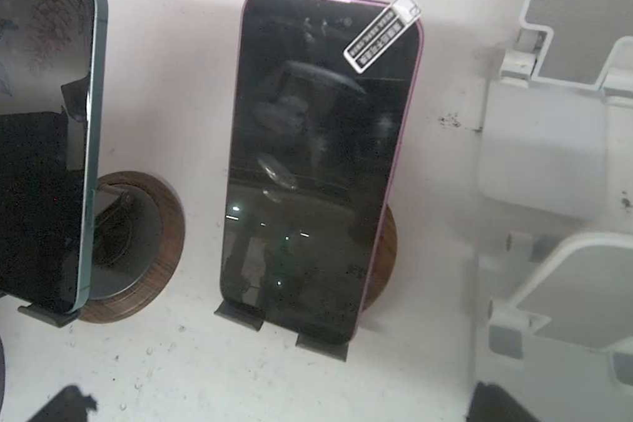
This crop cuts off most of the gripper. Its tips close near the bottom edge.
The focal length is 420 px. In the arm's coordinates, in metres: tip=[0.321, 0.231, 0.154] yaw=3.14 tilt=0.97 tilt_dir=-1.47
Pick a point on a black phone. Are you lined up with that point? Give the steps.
Black phone: at (319, 118)
Where the gripper would land if it went straight down: (320, 408)
Error right in the picture ≈ 0.012 m
Error up in the picture ≈ 0.096 m
Picture right, in the arm's axes = (cos(yaw), sin(yaw)) = (cos(3.14), sin(3.14)) = (-1.000, 0.002)
Picture up, in the arm's axes = (-sin(yaw), cos(yaw)) = (-0.002, -1.000)
Move = error right · picture right + error up · picture up = 0.012 · (-1.000, 0.002) + 0.096 · (-0.002, -1.000) = (-0.012, -0.096) m
New position = tip + move = (0.321, 0.231) + (-0.012, -0.096) = (0.309, 0.135) m
Distance to move = √((-0.012)² + (-0.096)²) = 0.097 m
Lined up (within 0.02 m)? 0.097 ≥ 0.02, so no
